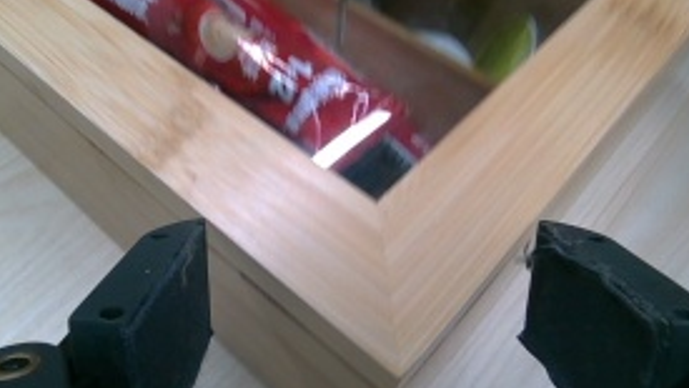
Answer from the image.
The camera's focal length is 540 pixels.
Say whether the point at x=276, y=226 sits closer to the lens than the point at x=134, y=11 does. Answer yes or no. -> yes
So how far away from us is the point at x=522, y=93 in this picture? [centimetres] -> 12.5 centimeters
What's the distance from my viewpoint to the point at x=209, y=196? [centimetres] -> 10.9 centimeters
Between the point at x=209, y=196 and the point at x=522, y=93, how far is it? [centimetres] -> 7.3 centimeters
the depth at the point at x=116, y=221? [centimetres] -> 16.9 centimeters
